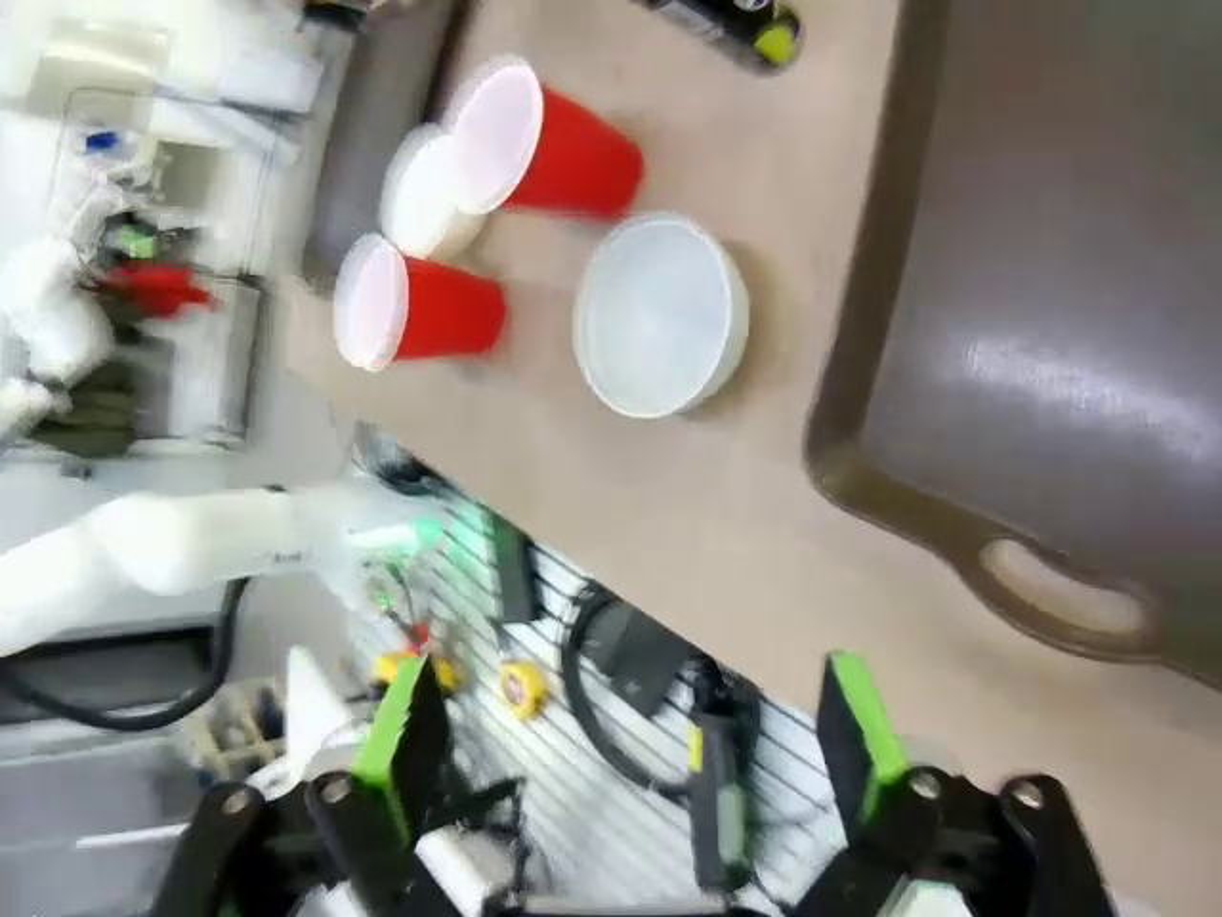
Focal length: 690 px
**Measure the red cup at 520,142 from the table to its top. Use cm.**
10.5

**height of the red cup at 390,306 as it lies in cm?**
10.4

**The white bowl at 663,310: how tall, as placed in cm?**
4.2

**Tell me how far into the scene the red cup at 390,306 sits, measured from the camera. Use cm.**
46.8

